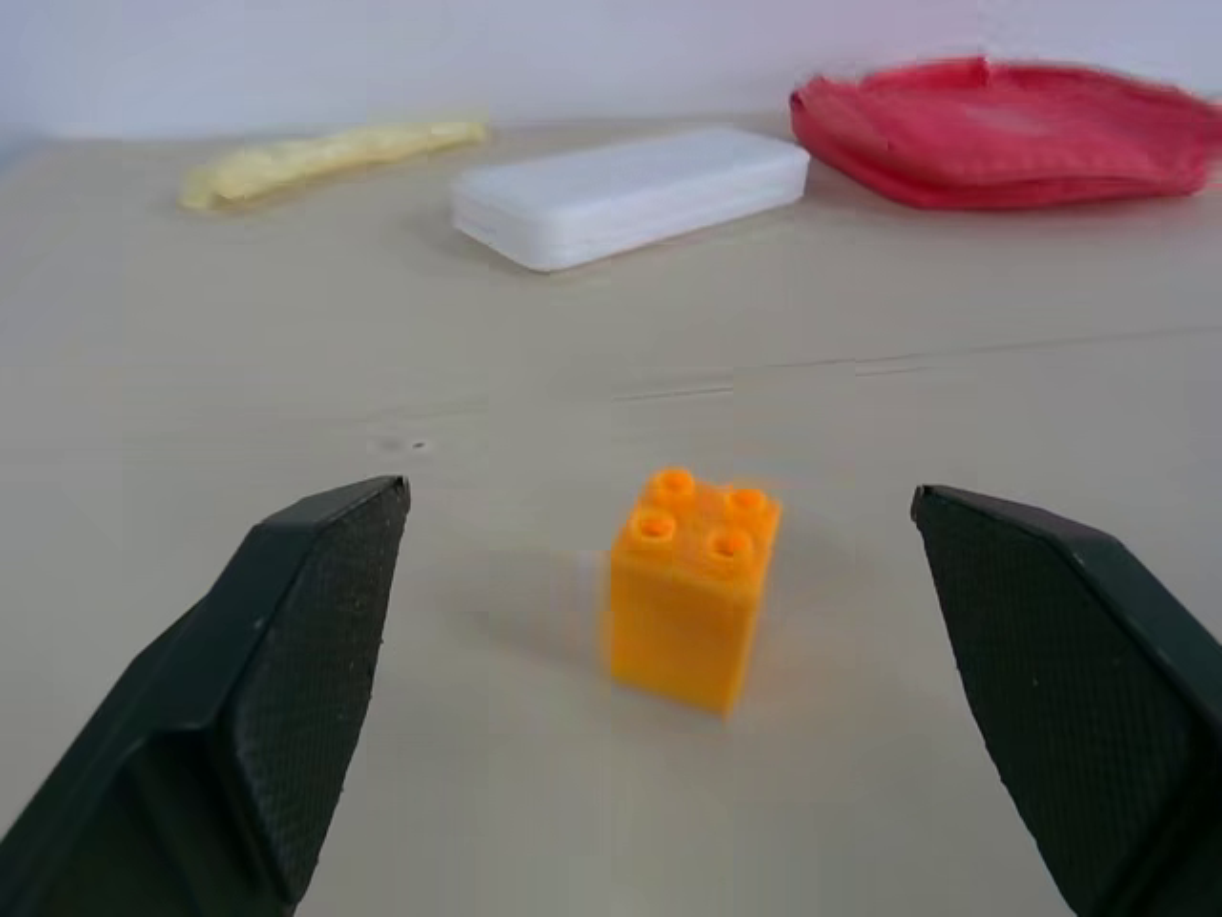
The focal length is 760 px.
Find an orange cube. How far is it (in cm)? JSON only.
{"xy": [690, 589], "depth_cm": 15.2}
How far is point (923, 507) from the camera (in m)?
0.10
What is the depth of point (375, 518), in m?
0.09
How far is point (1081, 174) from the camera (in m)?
0.41
